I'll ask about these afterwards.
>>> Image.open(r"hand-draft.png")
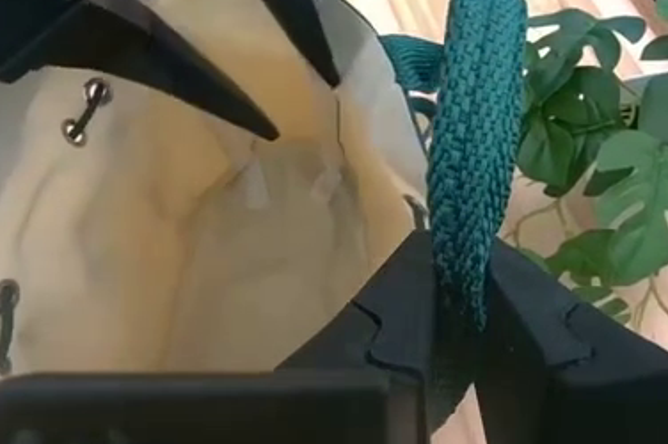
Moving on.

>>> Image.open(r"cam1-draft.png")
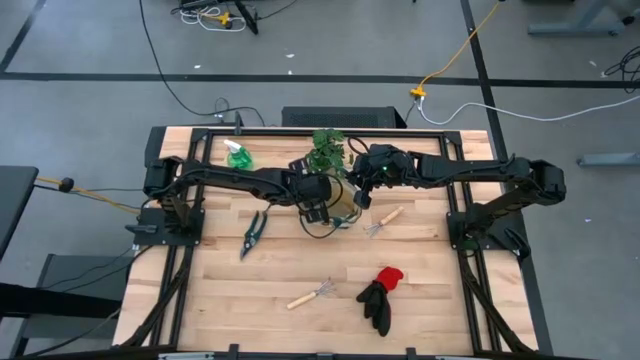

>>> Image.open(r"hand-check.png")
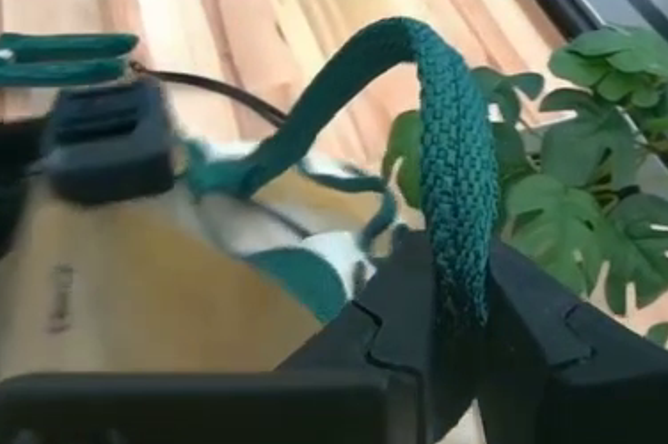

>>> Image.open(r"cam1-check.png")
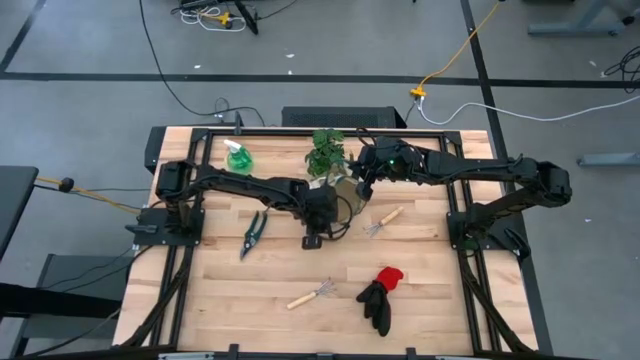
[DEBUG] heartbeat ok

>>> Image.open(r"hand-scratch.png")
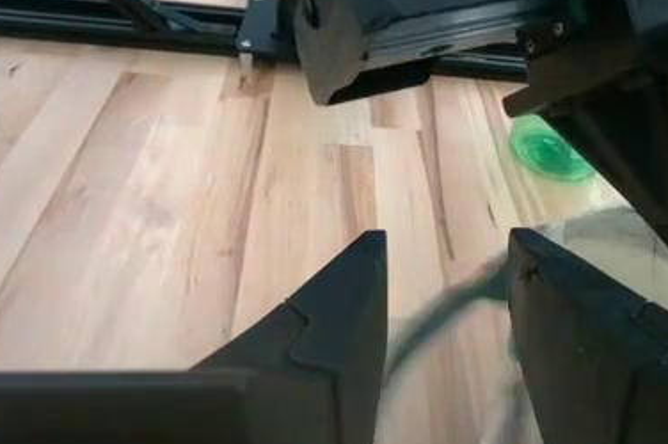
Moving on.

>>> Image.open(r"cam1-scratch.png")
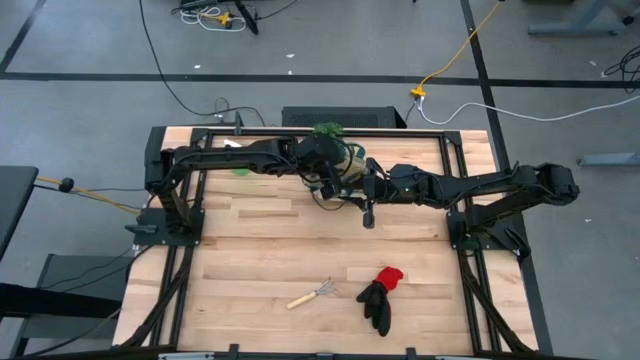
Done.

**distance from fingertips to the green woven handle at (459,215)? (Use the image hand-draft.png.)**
About 2.1cm

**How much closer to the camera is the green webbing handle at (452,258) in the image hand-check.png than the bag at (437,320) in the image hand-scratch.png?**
28.3cm

